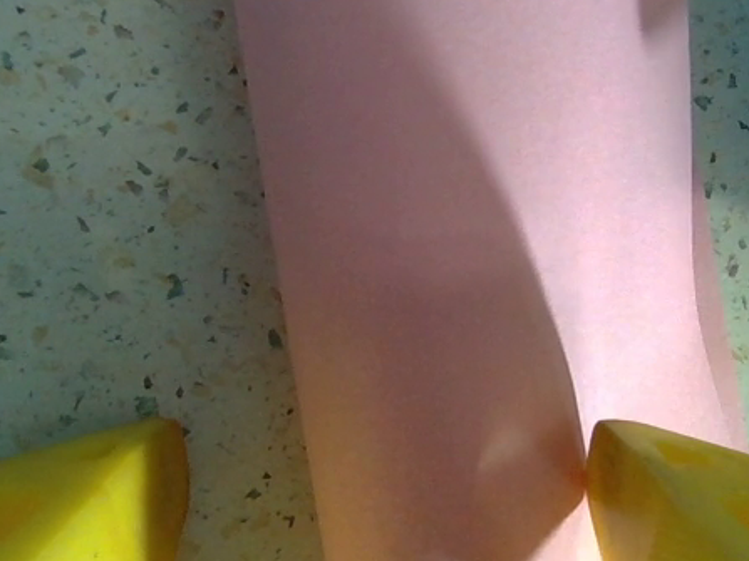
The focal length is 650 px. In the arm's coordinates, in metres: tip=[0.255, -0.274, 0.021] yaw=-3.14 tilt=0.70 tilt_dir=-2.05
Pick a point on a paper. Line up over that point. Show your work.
Paper: pixel (459, 149)
Spot straight below the gripper: (375, 449)
Error right in the image ≈ 0.012 m
Error up in the image ≈ 0.045 m
Image right, in the arm's axes = (cos(yaw), sin(yaw)) = (cos(-3.14), sin(-3.14)) = (-1.000, -0.002)
Image up, in the arm's axes = (-sin(yaw), cos(yaw)) = (0.002, -1.000)
Move = error right × image right + error up × image up = 0.012 × (-1.000, -0.002) + 0.045 × (0.002, -1.000) = (-0.012, -0.045) m
New position = tip + move = (0.255, -0.274) + (-0.012, -0.045) = (0.243, -0.319) m
Distance to move = √((-0.012)² + (-0.045)²) = 0.047 m
Already lined up (within 0.02 m)? 0.047 ≥ 0.02, so no
